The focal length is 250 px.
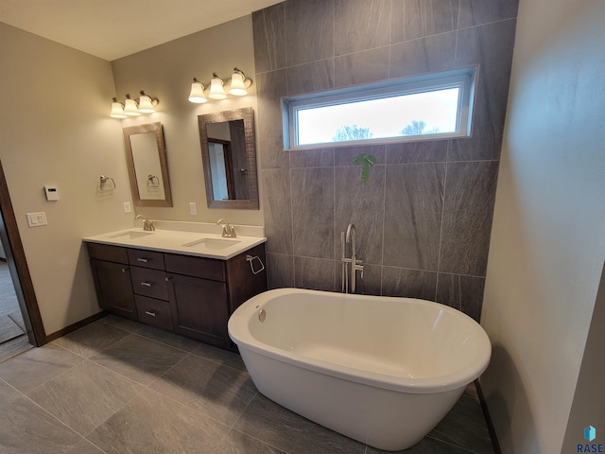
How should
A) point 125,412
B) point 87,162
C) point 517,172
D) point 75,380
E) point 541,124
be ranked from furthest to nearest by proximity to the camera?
point 87,162 → point 75,380 → point 125,412 → point 517,172 → point 541,124

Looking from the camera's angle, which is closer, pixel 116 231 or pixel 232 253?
pixel 232 253

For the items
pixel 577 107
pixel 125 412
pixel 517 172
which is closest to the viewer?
pixel 577 107

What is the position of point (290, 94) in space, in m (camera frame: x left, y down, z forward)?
(0.09, -1.04, 1.93)

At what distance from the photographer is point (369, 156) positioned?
1.75 metres

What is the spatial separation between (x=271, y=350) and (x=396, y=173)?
1.37m

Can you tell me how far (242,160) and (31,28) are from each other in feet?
6.28

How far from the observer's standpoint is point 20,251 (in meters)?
2.01

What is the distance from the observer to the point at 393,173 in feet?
5.65

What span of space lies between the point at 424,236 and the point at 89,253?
10.2ft

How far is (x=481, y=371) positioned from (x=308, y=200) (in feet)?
4.79

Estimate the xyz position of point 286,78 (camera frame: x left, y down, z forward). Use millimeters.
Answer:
(122, -1153, 1917)

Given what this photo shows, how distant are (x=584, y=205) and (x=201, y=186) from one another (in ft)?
8.34

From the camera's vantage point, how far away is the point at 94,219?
2.51m

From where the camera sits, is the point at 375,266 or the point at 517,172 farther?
the point at 375,266

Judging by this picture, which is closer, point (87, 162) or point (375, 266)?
point (375, 266)

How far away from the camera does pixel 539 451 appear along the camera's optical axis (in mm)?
897

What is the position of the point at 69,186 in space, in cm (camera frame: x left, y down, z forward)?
(218, -38, 230)

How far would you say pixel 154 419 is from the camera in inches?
57.3

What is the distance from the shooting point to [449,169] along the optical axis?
1.59 m

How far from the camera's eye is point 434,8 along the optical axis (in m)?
1.48

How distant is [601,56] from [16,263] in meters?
3.54

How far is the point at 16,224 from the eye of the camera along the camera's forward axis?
198 cm
